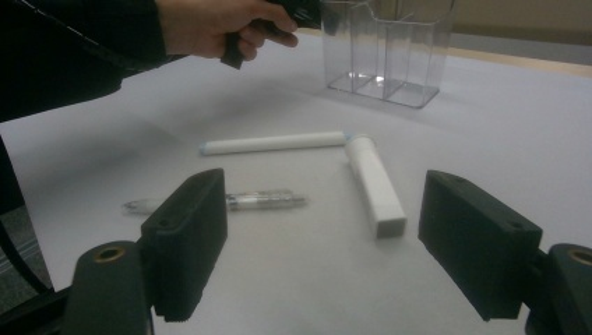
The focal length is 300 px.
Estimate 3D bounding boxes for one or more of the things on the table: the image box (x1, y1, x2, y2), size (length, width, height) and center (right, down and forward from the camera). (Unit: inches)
1. white marker: [345, 135, 406, 239]; [3.3, 0.8, 1.0]; [2.2, 0.5, 8.8] in

